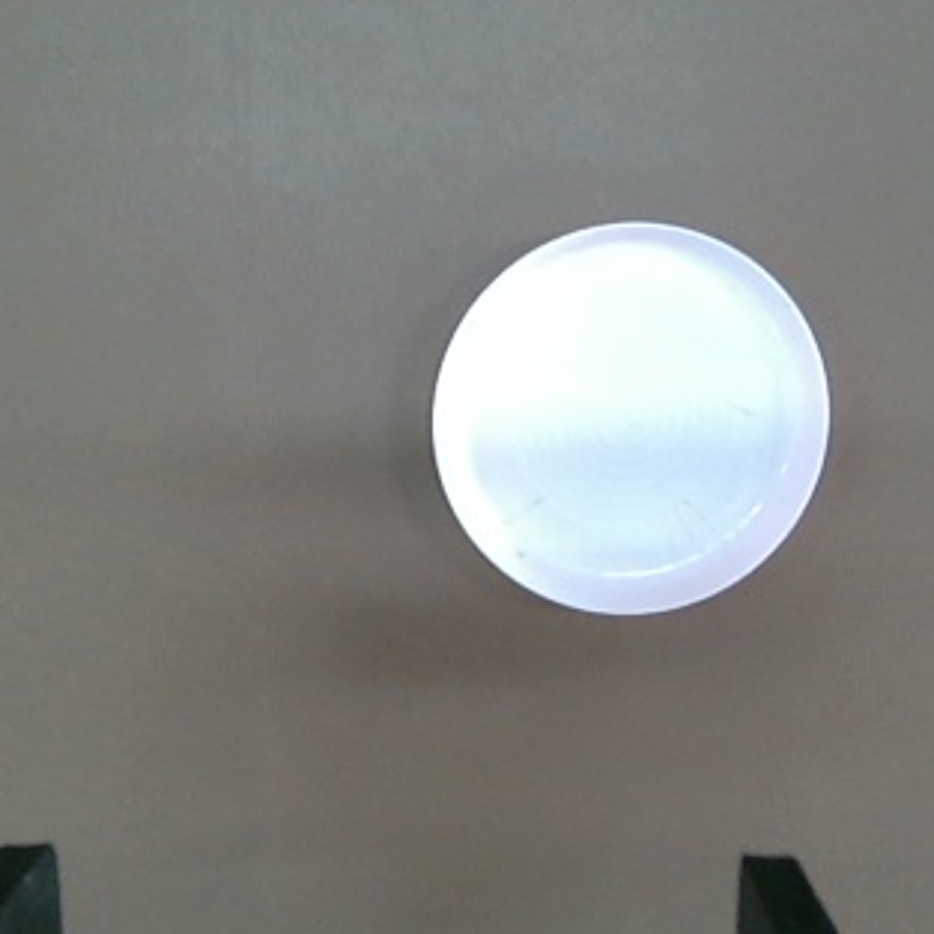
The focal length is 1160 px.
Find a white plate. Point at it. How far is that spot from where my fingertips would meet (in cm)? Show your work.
Where the fingertips would meet: at (408, 881), depth: about 16.4 cm
White plate: at (634, 383), depth: about 55.1 cm
Ahead = object depth - fingertip depth = 55.1 - 16.4 = 38.7 cm
Right of the fingertips: about 8.2 cm
Down from the fingertips: about -9.7 cm
Distance = sqrt(ahead^2 + right^2 + down^2) = sqrt(38.7^2 + 8.2^2 + (-9.7)^2) = 40.7 cm
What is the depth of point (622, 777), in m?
0.588
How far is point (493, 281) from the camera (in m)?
0.520
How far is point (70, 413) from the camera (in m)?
0.548
